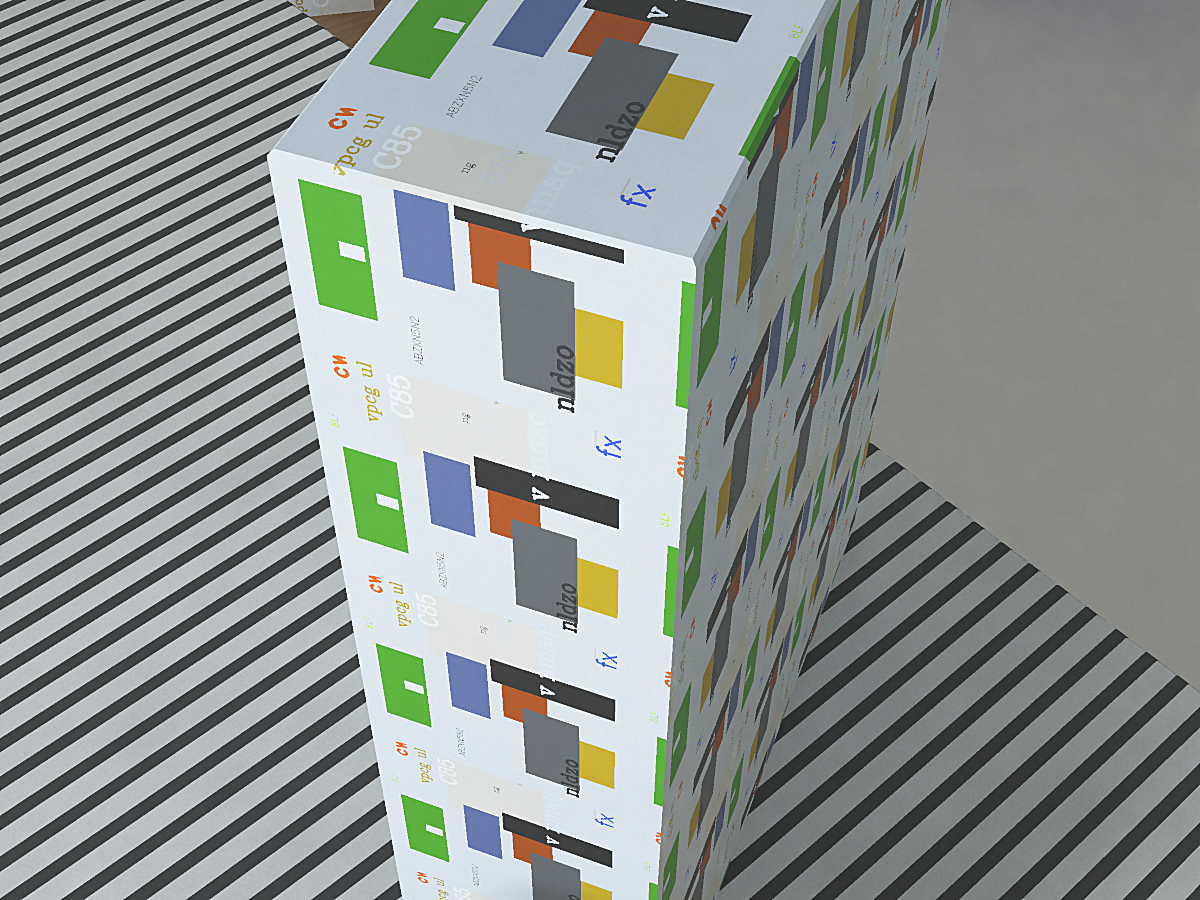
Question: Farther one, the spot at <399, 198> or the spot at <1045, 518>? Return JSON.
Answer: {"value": "spot at <1045, 518>"}

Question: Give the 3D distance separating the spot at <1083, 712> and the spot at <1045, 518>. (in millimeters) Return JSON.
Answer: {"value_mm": 936}

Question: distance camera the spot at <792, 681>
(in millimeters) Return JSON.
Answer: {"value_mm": 488}

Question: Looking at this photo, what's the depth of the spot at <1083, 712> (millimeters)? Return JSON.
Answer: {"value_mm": 494}

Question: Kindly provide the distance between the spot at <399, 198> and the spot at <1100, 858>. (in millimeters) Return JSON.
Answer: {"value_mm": 324}

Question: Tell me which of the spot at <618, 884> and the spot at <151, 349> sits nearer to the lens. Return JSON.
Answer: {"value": "spot at <618, 884>"}

